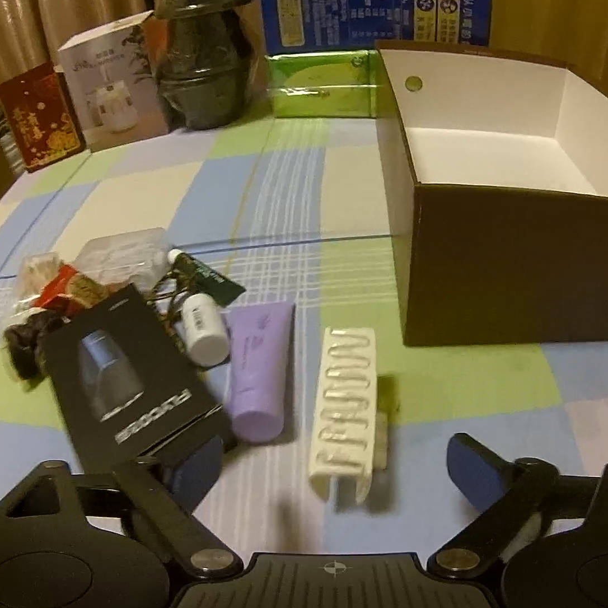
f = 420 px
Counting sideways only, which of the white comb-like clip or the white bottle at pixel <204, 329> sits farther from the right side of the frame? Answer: the white bottle
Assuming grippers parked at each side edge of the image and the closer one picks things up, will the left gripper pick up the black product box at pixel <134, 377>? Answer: yes
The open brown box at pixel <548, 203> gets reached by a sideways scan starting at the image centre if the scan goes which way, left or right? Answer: right
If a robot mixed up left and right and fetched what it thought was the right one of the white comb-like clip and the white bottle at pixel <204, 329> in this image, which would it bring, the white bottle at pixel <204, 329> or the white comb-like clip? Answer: the white bottle
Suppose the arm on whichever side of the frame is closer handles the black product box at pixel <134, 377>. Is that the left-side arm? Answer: yes
